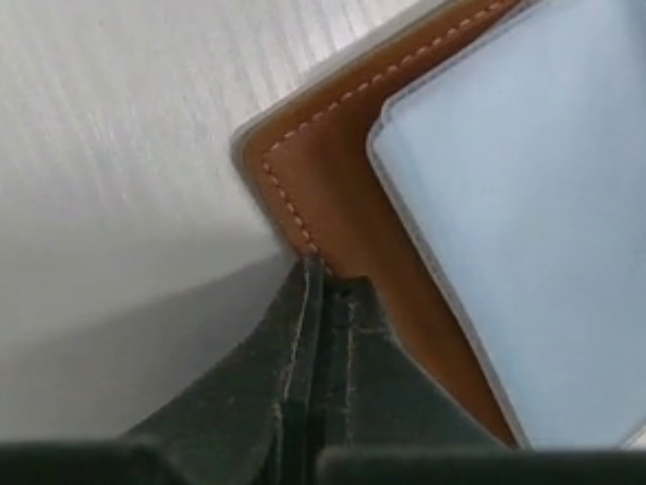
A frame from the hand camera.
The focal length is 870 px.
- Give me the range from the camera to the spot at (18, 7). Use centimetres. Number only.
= 12.2
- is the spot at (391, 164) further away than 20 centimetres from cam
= no
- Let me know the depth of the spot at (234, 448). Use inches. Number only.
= 3.1
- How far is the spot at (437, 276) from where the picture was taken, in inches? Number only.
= 5.8
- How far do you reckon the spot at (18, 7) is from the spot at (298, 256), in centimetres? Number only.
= 5.8
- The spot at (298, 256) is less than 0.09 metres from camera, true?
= no
